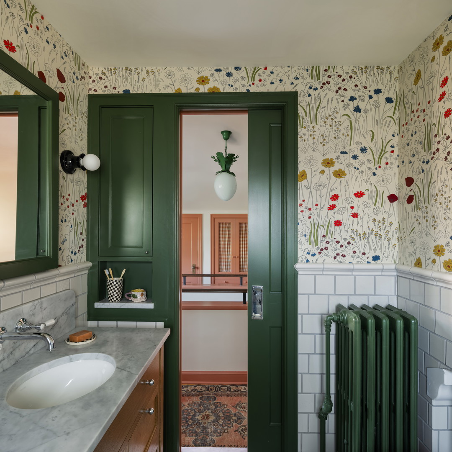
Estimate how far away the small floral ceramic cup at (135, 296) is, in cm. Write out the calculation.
Edge pixels: (124, 296), (146, 294)
Physical size: about 12.9 cm
Apparent size = sqrt((146 - 124)^2 + (296 - 294)^2) = 22 px
Focal length: about 320 px
Depth = focal length * physical size / apparent size = 320 * 12.9 / 22 = 187.6 cm
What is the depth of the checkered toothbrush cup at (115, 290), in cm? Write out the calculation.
Edge pixels: (114, 278), (114, 302)
Physical size: about 14.7 cm
Apparent size = 302 - 278 = 24 px
Depth = focal length * physical size / apparent size = 320 * 14.7 / 24 = 196.0 cm
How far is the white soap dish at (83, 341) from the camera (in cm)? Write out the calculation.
Edge pixels: (67, 344), (94, 333)
Physical size: about 13.7 cm
Apparent size = sqrt((94 - 67)^2 + (344 - 333)^2) = 29 px
Depth = focal length * physical size / apparent size = 320 * 13.7 / 29 = 151.2 cm
